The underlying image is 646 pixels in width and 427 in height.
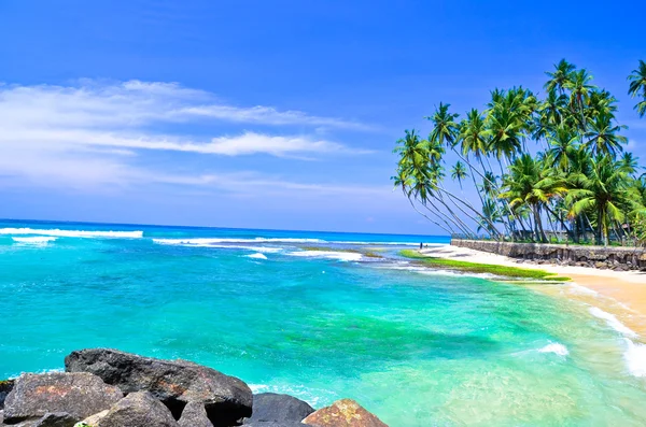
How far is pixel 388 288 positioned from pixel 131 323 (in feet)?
39.2

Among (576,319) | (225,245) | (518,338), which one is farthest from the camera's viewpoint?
(225,245)

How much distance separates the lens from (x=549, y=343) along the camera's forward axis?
1132 cm

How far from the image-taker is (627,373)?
29.2ft

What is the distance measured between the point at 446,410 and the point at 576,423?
6.01 ft

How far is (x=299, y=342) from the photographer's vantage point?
11.5m

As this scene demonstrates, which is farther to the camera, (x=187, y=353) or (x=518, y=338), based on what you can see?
(x=518, y=338)

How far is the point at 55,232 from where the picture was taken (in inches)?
2980

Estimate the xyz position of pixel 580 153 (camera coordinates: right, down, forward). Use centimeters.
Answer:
(1980, -463, 3622)

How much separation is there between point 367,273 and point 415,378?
65.8 feet

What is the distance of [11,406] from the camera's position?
4.46 metres

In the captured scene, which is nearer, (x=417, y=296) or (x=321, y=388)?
(x=321, y=388)

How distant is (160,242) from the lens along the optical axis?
64062 mm

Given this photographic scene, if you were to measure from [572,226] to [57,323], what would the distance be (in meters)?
47.0

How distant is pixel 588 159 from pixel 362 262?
62.1 feet

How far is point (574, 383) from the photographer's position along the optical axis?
333 inches

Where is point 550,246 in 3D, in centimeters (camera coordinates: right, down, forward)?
(1694, 248, 3509)

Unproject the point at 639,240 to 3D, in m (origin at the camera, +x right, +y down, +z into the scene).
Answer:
(19.54, 1.66, 29.16)

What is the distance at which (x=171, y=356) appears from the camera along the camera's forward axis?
9.98 metres

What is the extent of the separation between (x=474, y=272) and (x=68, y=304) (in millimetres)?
22851

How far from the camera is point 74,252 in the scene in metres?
38.5

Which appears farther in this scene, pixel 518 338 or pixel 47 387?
pixel 518 338

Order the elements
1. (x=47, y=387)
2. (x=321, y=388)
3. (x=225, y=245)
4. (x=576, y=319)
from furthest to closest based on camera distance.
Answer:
(x=225, y=245) > (x=576, y=319) > (x=321, y=388) > (x=47, y=387)
